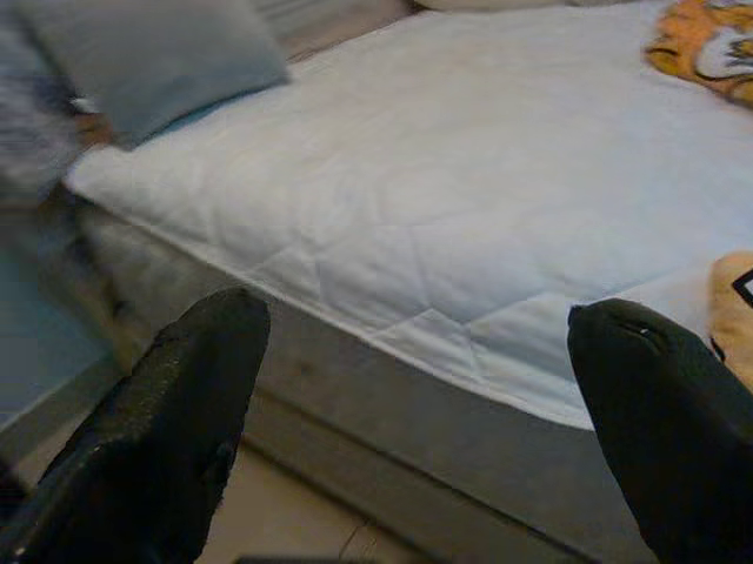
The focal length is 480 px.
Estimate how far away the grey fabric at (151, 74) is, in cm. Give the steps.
True size ≈ 38.0 cm
Opposite edges: (66, 74), (285, 74)
Apparent size = 285 - 66 = 219 px
Distance from the camera = focal length × true size / apparent size = 480 × 38.0 / 219 = 83.3 cm
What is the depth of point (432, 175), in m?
0.557
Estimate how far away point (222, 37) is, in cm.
87.1
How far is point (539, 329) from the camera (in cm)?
39.7
